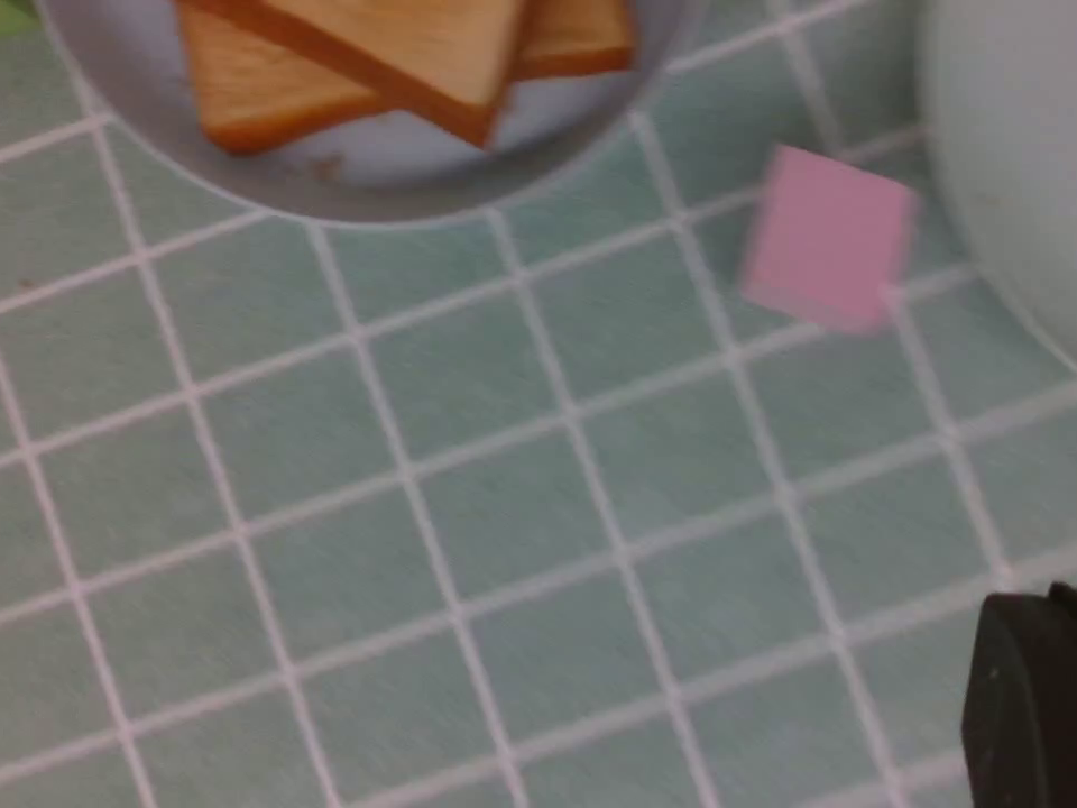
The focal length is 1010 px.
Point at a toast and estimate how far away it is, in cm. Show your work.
Location: (273, 97)
Edge pixels: (236, 154), (286, 49)
Size in the image = √((286 - 236)² + (154 - 49)²) = 116 px
Physical size ≈ 3.1 cm
Depth = focal length × physical size / size in the image = 1010 × 3.1 / 116 = 27.0 cm
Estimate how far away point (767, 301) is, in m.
0.27
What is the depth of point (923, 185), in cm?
28.3
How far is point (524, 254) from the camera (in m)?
0.28
